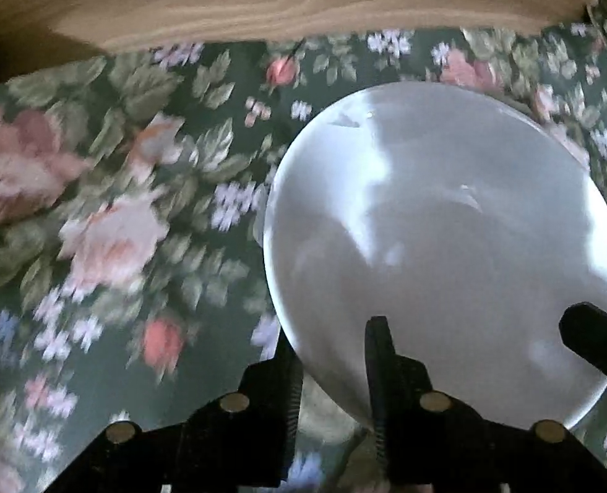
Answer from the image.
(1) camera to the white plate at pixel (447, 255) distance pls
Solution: 16.1 centimetres.
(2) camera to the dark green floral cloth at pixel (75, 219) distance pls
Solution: 15.7 centimetres.
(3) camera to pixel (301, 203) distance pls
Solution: 13.1 centimetres.
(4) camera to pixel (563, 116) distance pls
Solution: 23.4 centimetres.
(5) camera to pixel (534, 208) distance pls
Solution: 15.0 centimetres.
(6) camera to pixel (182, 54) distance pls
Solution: 16.0 centimetres.
